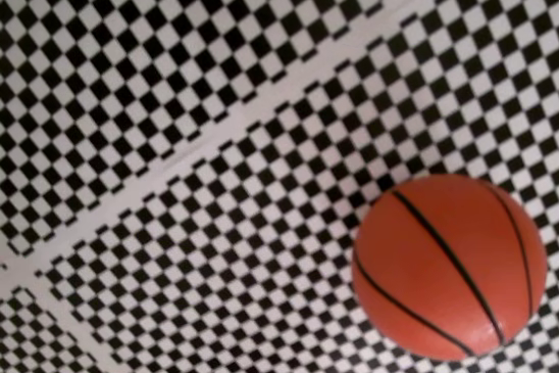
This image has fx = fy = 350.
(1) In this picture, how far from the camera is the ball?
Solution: about 0.098 m
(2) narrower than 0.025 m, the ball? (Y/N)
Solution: N
